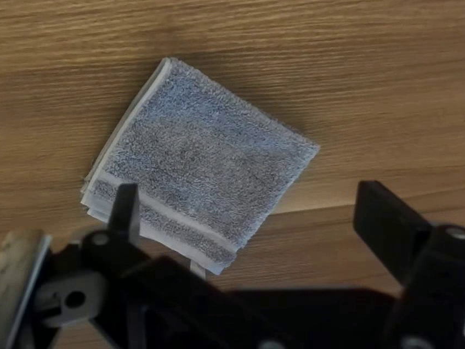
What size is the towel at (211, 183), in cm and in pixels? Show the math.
Physical size ≈ 17.3 cm
Endpoints: (117, 125), (265, 217)
Apparent size = √((265 - 117)² + (217 - 125)²) = 174 px
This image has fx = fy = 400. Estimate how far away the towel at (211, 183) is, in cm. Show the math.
Distance from the camera = focal length × physical size / apparent size = 400 × 17.3 / 174 = 39.8 cm
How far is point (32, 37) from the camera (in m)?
0.348
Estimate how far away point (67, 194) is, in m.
0.406
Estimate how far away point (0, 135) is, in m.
0.379
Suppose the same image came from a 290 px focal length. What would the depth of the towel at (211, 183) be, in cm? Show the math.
Distance from the camera = focal length × physical size / apparent size = 290 × 17.3 / 174 = 28.8 cm
